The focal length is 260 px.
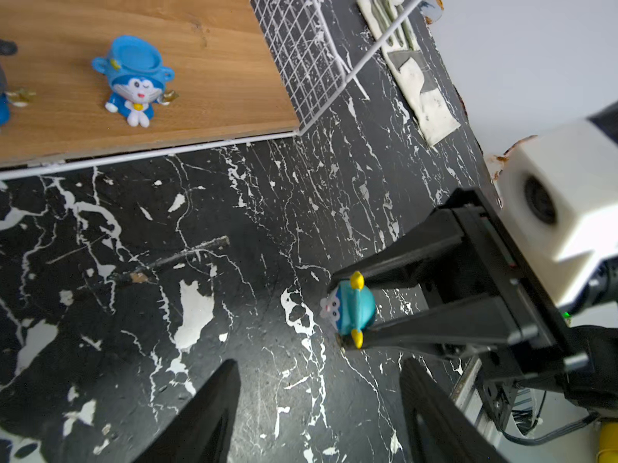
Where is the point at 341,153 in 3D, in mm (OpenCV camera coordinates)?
(39, -86, 301)

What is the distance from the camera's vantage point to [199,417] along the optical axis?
0.228ft

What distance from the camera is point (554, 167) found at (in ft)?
0.228

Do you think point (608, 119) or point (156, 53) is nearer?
point (608, 119)

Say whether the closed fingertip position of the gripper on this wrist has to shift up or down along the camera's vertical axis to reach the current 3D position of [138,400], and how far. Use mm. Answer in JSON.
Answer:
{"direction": "down", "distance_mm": 43}

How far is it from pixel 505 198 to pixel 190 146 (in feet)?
0.673

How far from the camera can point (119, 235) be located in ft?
0.555

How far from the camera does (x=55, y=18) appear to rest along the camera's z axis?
166mm

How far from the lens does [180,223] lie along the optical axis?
190 millimetres

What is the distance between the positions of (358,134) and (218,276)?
0.237 m

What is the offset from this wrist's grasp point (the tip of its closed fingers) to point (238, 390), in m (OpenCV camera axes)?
(-0.031, 0.006, 0.002)

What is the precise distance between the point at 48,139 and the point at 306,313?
0.655 ft

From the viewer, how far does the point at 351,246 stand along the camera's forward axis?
276 mm

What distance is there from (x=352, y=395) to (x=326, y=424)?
0.109 ft

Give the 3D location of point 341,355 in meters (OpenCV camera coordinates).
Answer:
(0.030, 0.106, 0.238)

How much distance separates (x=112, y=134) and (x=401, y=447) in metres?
0.344

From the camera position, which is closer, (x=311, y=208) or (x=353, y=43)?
(x=311, y=208)

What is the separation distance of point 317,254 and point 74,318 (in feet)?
0.562

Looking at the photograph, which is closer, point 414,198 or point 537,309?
point 537,309

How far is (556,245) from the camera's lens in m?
0.076

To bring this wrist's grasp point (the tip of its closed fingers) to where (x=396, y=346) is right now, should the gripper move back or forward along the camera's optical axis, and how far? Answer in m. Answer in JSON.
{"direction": "forward", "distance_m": 0.030}

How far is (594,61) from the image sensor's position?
43.1 cm

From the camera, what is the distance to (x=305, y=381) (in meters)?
0.214

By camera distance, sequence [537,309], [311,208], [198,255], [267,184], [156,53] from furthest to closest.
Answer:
1. [311,208]
2. [267,184]
3. [198,255]
4. [156,53]
5. [537,309]

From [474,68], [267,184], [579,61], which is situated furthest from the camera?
[474,68]

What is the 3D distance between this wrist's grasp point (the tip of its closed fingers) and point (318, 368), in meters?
0.141

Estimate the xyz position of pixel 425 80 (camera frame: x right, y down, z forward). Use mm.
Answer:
(218, -263, 466)
